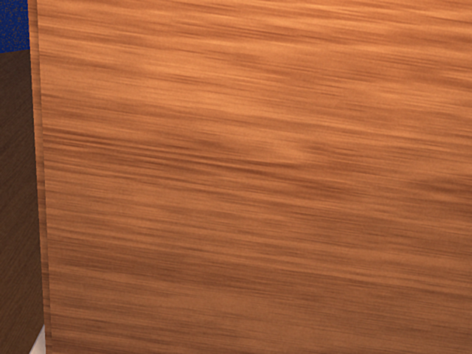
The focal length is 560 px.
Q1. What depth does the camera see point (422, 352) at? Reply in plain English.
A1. From the viewpoint of this photo, point (422, 352) is 49.7 cm away.

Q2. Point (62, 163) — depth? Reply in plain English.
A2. In this image, the depth of point (62, 163) is roughly 42.6 cm.

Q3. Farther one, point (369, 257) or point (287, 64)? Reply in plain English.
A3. Of point (369, 257) and point (287, 64), the camera is farther from point (369, 257).

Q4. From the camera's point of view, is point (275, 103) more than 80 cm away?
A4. no

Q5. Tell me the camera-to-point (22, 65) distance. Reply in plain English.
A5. Along the camera's viewing axis, point (22, 65) is 303.7 cm out.

